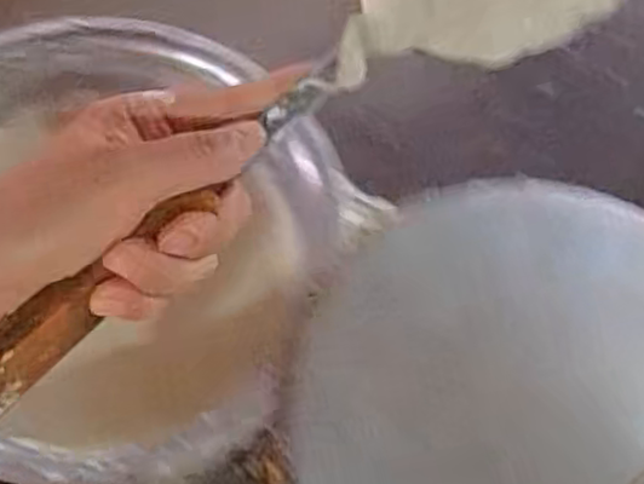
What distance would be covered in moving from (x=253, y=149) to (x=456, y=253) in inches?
14.04

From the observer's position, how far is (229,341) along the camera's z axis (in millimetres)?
845

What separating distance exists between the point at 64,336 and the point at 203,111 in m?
0.106

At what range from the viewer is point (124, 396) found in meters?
0.820

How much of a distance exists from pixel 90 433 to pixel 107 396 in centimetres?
4.0

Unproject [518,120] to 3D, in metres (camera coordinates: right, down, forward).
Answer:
(0.428, -0.271, 1.882)

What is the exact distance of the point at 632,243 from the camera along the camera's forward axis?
0.662 metres

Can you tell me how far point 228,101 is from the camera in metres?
0.335

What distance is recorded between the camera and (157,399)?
822mm

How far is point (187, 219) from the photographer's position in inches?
12.51

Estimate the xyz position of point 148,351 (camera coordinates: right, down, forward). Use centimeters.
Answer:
(-17.9, 11.2, 83.7)

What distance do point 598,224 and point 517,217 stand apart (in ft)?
0.203

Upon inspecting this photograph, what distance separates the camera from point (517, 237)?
0.661 meters

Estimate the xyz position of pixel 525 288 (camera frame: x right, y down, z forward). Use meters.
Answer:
(0.152, 0.035, 0.649)

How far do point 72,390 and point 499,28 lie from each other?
596 mm

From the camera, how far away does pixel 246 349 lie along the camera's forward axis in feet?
2.768

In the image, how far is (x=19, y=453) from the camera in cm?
66.0

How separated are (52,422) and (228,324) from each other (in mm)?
199
